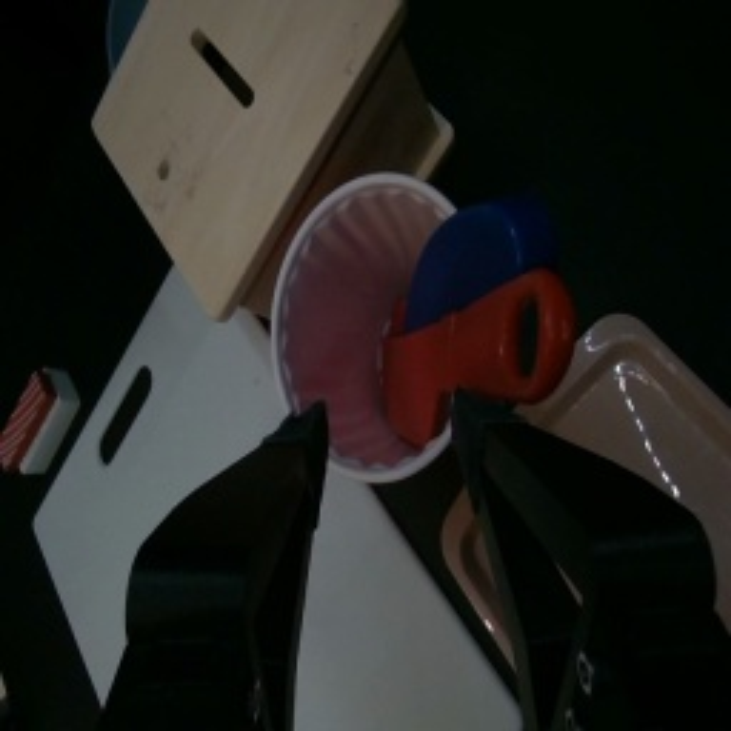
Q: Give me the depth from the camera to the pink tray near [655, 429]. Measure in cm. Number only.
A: 22.9
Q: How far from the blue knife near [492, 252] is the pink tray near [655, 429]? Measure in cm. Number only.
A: 16.3
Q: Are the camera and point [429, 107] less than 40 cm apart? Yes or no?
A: yes
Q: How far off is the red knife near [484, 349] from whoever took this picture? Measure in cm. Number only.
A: 12.0
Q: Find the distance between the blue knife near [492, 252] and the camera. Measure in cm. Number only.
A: 12.4
